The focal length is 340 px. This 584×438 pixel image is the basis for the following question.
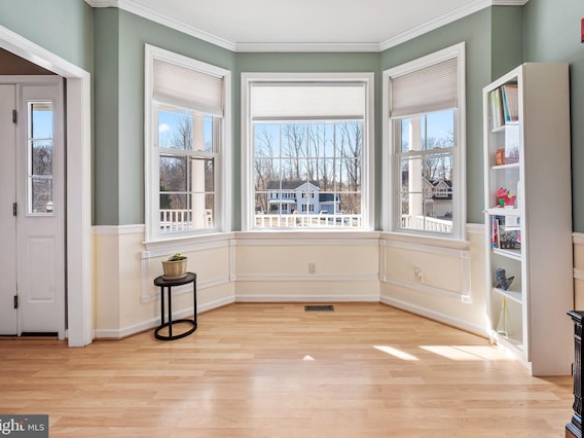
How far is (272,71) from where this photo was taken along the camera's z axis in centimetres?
381

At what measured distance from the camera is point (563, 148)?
226cm

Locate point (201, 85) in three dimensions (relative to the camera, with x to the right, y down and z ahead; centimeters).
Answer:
(-94, -139, 360)

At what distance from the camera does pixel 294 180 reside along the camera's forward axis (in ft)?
13.0

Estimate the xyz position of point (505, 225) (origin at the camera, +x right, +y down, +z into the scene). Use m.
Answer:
(1.67, 0.05, 2.60)

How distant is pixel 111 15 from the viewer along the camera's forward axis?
2.98 metres

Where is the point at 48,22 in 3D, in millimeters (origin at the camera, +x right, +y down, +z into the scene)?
(-1742, -1414, 2530)

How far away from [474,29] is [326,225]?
2.36 m

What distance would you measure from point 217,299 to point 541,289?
2.97 m

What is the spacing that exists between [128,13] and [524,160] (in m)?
3.41

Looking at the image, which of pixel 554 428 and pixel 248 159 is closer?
pixel 554 428

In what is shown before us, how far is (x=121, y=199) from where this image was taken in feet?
9.97

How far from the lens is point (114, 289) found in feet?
9.91

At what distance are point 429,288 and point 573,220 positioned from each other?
1.41 meters

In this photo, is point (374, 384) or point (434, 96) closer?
point (374, 384)

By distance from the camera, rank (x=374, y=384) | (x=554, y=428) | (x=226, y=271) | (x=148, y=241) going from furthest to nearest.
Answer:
(x=226, y=271), (x=148, y=241), (x=374, y=384), (x=554, y=428)

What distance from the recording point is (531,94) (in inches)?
88.9

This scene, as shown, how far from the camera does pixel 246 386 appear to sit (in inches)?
87.2

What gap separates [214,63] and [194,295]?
2415 millimetres

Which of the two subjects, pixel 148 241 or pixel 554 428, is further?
pixel 148 241

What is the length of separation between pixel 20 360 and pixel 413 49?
4.39 metres

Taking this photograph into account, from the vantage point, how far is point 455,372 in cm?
233

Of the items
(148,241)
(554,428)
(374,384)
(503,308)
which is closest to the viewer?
(554,428)
